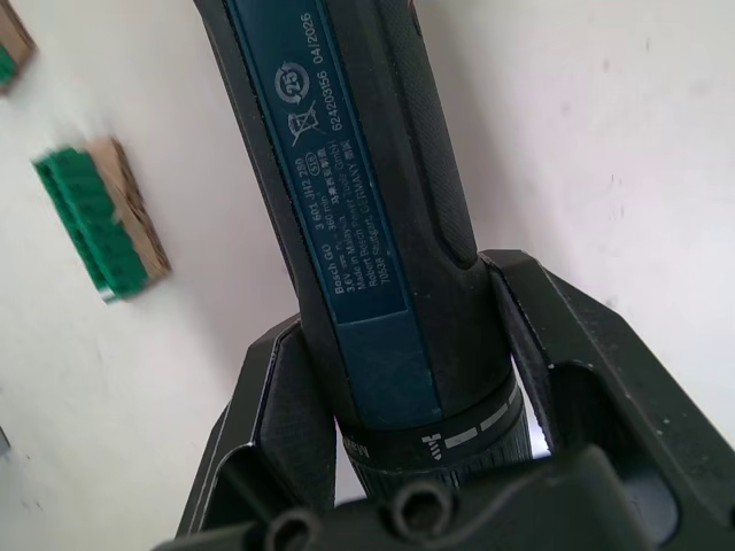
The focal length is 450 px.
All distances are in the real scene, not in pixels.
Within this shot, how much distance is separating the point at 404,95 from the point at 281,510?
0.06m

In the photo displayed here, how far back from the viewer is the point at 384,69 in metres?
0.07

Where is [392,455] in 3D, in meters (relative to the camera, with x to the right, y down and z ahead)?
(0.004, 0.031, 0.078)

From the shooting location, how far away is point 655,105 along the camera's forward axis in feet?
0.29

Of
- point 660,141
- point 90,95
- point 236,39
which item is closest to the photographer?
point 236,39

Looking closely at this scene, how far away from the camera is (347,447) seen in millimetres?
84

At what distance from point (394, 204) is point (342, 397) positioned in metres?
0.04

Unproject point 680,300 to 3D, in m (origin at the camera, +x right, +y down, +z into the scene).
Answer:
(0.068, 0.006, 0.098)

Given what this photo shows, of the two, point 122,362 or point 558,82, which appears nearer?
point 558,82

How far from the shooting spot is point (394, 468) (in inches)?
3.08

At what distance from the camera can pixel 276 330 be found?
0.09 metres

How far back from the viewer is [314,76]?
0.214 feet

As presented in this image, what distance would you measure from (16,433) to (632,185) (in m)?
0.23

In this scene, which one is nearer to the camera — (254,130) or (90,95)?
(254,130)

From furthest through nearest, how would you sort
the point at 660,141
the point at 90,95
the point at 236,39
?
the point at 90,95
the point at 660,141
the point at 236,39

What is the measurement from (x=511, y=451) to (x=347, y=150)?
61 millimetres

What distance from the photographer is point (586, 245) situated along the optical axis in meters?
0.10

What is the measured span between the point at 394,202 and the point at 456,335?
0.079ft

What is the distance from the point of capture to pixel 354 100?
6.6cm

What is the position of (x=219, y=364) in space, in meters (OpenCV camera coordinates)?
(-0.046, 0.028, 0.138)

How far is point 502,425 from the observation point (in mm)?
81

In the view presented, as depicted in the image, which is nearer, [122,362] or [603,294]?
[603,294]

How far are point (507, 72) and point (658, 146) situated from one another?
0.03 meters
